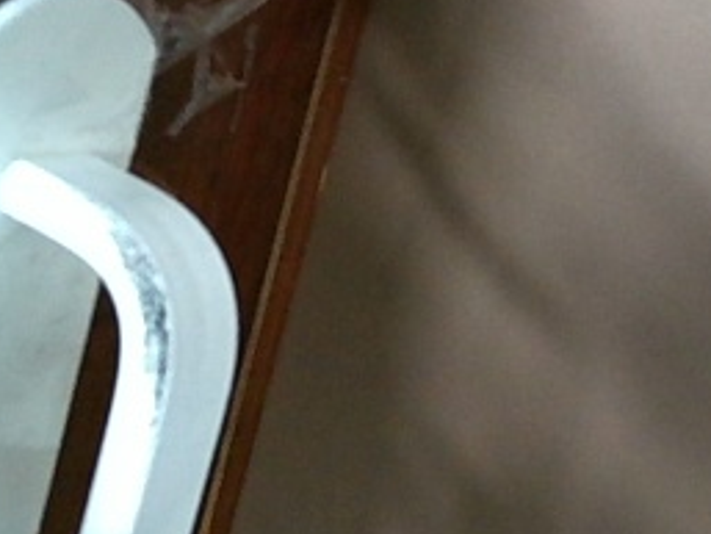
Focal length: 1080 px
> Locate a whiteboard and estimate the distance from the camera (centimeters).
This photo doesn't show any whiteboard.
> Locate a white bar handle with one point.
(164, 408)
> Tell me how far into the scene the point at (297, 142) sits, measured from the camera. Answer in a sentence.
The image puts the point at (297, 142) at a depth of 23.8 centimeters.
